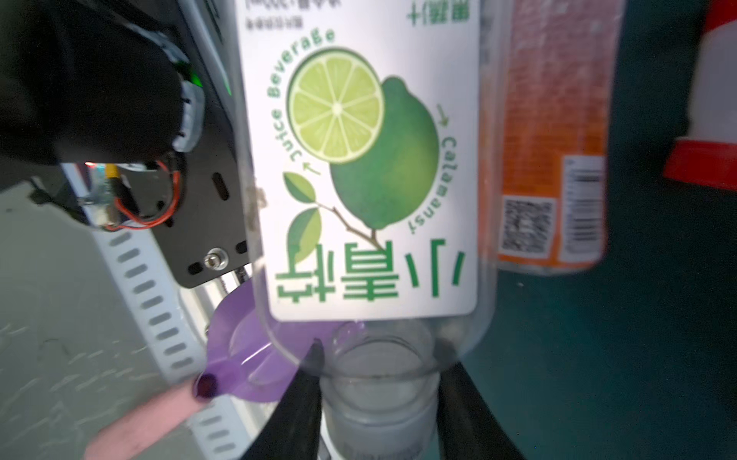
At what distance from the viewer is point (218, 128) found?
5.46 inches

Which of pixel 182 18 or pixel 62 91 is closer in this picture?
pixel 62 91

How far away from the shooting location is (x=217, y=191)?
14.3 centimetres

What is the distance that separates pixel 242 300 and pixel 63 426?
0.189 metres

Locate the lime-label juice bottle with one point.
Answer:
[370, 179]

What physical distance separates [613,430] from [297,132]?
0.234 metres

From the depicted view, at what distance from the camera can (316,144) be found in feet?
0.202

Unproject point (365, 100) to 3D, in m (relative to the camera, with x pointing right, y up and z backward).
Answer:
(-0.001, 0.025, -0.060)

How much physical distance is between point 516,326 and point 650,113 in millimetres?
123

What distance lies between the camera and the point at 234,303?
14.6cm

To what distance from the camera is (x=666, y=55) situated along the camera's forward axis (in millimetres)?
123

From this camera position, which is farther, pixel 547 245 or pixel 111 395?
pixel 111 395

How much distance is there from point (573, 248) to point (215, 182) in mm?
165

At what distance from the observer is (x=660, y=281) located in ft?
0.459

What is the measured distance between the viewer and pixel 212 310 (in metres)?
0.158

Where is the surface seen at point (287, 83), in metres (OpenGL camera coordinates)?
(-0.019, 0.029, -0.061)

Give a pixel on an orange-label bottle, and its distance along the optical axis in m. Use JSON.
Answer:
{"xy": [554, 159], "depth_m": 0.083}

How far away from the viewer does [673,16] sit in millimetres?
121
